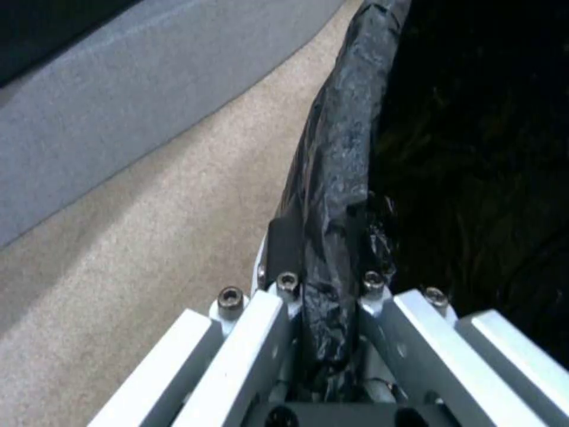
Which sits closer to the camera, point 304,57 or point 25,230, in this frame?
Point 25,230
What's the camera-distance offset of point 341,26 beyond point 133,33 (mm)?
331 millimeters
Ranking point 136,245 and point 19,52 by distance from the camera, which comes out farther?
Point 136,245
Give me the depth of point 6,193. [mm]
380 millimeters
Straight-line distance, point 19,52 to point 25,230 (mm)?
220 millimeters
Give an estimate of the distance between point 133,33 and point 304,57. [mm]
381 millimeters
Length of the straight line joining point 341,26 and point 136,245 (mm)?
603 millimeters
